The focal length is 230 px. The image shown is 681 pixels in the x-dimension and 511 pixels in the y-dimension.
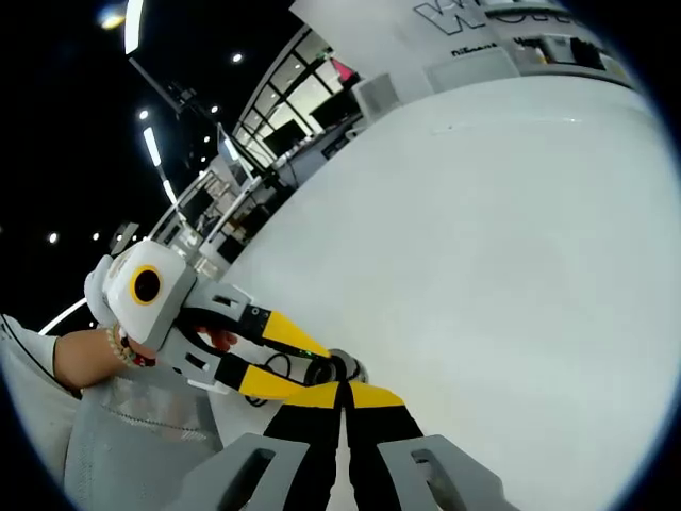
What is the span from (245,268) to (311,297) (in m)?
0.297

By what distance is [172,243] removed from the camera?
4.099 m

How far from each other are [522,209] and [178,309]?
0.294 metres

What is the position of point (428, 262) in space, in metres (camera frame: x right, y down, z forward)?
(0.068, -0.007, 0.172)

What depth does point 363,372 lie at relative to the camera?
13.8 cm

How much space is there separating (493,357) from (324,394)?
0.091 metres

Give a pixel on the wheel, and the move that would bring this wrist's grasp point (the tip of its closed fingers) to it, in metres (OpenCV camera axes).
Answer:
(343, 368), offset (-0.004, -0.002, 0.004)

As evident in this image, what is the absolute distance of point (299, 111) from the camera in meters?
3.187

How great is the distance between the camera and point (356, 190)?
37.1cm

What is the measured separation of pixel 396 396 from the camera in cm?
8.4

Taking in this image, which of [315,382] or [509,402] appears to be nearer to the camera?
[509,402]

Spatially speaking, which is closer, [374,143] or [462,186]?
[462,186]

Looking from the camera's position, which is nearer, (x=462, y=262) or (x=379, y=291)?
(x=462, y=262)

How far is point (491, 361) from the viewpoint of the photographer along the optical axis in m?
0.096

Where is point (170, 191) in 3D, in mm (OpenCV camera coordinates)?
(-3893, -1810, 3731)

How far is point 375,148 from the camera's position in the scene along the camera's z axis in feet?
1.654

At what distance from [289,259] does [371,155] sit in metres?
0.319

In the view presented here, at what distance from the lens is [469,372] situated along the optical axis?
0.100 meters
